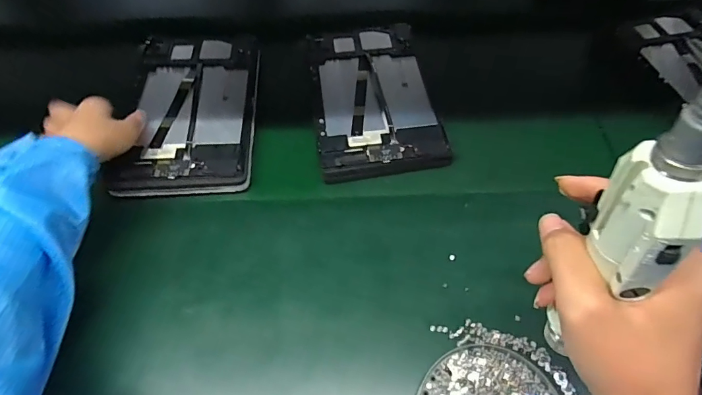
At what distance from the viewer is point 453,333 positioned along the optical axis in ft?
1.264

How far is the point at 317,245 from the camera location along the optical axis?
1.414 ft

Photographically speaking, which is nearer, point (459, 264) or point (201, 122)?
point (459, 264)

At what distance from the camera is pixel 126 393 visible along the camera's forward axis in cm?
36.4

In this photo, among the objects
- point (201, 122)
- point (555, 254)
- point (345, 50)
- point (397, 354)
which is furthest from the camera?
point (345, 50)

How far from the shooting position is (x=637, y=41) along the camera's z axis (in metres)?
0.566

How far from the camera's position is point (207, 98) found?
20.87 inches

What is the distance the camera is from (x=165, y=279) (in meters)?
0.417

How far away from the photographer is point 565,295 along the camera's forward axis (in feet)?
0.672

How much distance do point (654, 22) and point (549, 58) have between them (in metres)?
0.181

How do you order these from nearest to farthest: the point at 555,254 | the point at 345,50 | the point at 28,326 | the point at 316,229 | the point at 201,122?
the point at 555,254 → the point at 28,326 → the point at 316,229 → the point at 201,122 → the point at 345,50

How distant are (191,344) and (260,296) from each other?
0.236 ft

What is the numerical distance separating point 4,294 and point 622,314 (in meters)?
0.381

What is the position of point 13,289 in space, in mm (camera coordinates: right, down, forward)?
(-239, 65, 304)

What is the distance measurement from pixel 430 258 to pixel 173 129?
0.334 m

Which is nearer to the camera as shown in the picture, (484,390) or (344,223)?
(484,390)

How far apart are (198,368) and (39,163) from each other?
0.716ft

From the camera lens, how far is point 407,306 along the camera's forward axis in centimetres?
40.4

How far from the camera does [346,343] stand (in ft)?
1.295

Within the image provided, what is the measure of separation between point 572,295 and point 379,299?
22.8 centimetres

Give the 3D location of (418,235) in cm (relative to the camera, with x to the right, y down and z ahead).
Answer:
(6.9, 3.9, 43.4)

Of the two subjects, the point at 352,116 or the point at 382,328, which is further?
the point at 352,116

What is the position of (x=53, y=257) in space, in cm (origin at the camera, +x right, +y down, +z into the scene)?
(-23.8, 4.8, 34.2)
